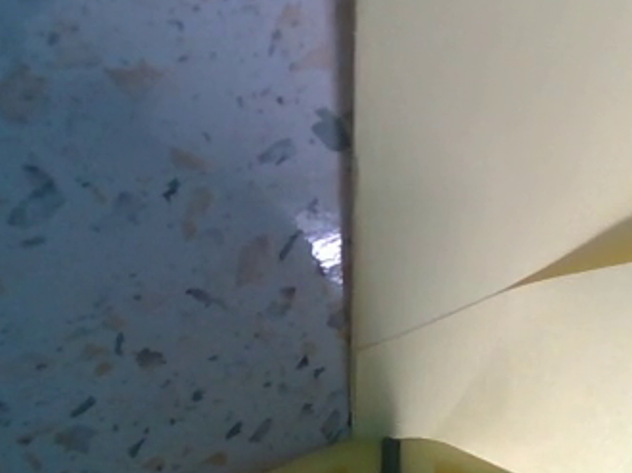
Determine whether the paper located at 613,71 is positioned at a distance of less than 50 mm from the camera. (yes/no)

No

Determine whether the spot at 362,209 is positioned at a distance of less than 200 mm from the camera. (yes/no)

Yes

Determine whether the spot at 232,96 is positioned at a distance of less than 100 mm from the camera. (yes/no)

Yes

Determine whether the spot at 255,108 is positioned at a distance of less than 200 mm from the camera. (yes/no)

Yes

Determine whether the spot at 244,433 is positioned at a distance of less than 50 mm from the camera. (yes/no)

No

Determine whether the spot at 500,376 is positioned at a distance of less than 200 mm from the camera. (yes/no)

Yes

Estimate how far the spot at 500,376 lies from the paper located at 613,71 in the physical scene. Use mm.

42 mm

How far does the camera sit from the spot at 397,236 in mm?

81 mm

